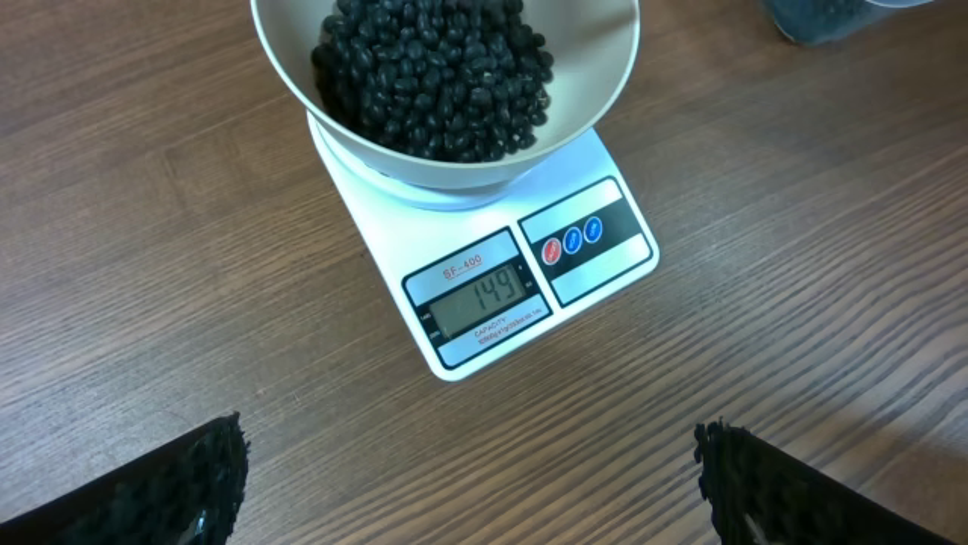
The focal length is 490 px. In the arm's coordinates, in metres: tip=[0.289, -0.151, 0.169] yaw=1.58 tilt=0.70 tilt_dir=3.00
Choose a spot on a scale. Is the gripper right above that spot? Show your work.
Scale: pixel (502, 256)
Spot straight below the gripper: (443, 412)
Error right in the image: about 0.030 m
Error up in the image: about 0.084 m
Image right, in the arm's axes = (cos(yaw), sin(yaw)) = (cos(1.58), sin(1.58)) = (-0.009, 1.000)
Image up, in the arm's axes = (-sin(yaw), cos(yaw)) = (-1.000, -0.009)
Move = error right * image right + error up * image up = 0.030 * (-0.009, 1.000) + 0.084 * (-1.000, -0.009) = (-0.084, 0.029) m
New position = tip + move = (0.289, -0.151) + (-0.084, 0.029) = (0.205, -0.122) m
Length of the move = sqrt((-0.084)^2 + 0.029^2) = 0.089 m
Lined up (within 0.02 m)? 0.089 >= 0.02, so no
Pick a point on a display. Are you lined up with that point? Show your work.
Display: pixel (495, 289)
Spot straight below the gripper: (443, 412)
Error right in the image: about 0.026 m
Error up in the image: about 0.066 m
Image right, in the arm's axes = (cos(yaw), sin(yaw)) = (cos(1.58), sin(1.58)) = (-0.009, 1.000)
Image up, in the arm's axes = (-sin(yaw), cos(yaw)) = (-1.000, -0.009)
Move = error right * image right + error up * image up = 0.026 * (-0.009, 1.000) + 0.066 * (-1.000, -0.009) = (-0.066, 0.025) m
New position = tip + move = (0.289, -0.151) + (-0.066, 0.025) = (0.223, -0.126) m
Length of the move = sqrt((-0.066)^2 + 0.025^2) = 0.071 m
Lined up (within 0.02 m)? 0.071 >= 0.02, so no
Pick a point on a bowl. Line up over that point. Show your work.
Bowl: pixel (590, 28)
Spot straight below the gripper: (443, 412)
Error right in the image: about 0.068 m
Error up in the image: about 0.195 m
Image right, in the arm's axes = (cos(yaw), sin(yaw)) = (cos(1.58), sin(1.58)) = (-0.009, 1.000)
Image up, in the arm's axes = (-sin(yaw), cos(yaw)) = (-1.000, -0.009)
Move = error right * image right + error up * image up = 0.068 * (-0.009, 1.000) + 0.195 * (-1.000, -0.009) = (-0.196, 0.066) m
New position = tip + move = (0.289, -0.151) + (-0.196, 0.066) = (0.093, -0.085) m
Length of the move = sqrt((-0.196)^2 + 0.066^2) = 0.207 m
Lined up before moving (within 0.02 m)? 0.207 >= 0.02, so no
